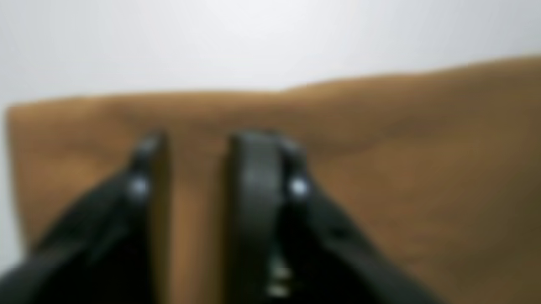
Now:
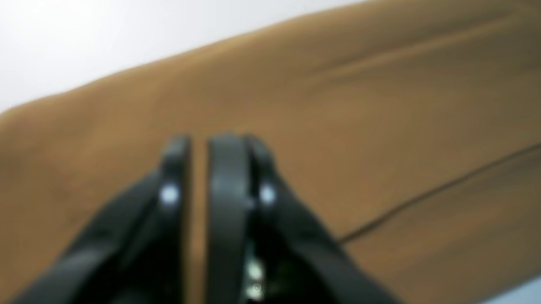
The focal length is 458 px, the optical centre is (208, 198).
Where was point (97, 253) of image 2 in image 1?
on the gripper
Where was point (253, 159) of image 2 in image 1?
on the gripper
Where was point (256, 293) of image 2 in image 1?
on the gripper
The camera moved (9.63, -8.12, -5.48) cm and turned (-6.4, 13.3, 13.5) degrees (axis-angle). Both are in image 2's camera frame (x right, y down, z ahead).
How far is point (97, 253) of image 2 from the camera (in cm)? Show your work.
Same point in image 1: it moves with the camera, so can't triangulate
Depth by eye ≈ 8.1 cm
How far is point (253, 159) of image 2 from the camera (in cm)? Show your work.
Same point in image 1: it moves with the camera, so can't triangulate
Depth by eye ≈ 10.4 cm
